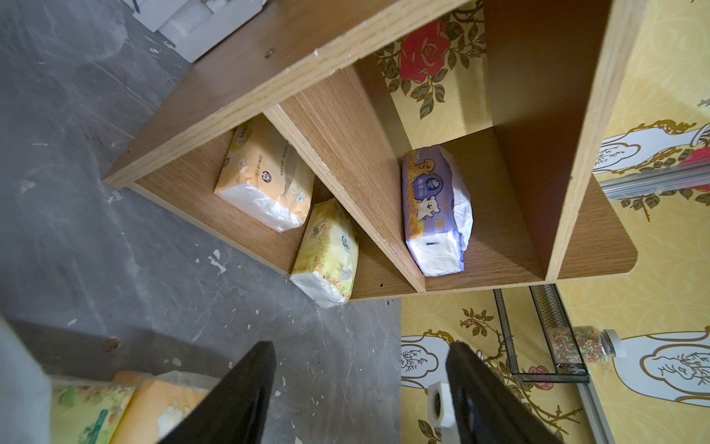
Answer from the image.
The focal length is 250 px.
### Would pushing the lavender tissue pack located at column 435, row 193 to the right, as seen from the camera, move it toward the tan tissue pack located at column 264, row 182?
No.

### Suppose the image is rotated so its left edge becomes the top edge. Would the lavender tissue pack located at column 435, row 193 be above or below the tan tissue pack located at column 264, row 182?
Below.

